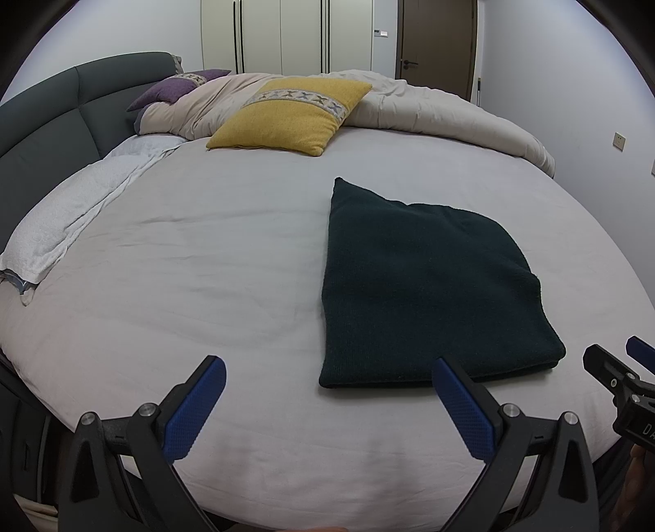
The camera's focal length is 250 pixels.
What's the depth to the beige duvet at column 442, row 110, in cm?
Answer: Around 67.7 cm
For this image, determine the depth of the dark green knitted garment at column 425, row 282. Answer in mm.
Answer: Around 221 mm
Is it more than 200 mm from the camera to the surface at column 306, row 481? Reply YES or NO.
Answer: NO
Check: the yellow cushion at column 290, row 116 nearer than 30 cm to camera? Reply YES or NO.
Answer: NO
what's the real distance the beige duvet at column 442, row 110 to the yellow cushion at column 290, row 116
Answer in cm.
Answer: Around 55.3 cm
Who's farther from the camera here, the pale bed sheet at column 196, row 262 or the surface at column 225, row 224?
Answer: The surface at column 225, row 224
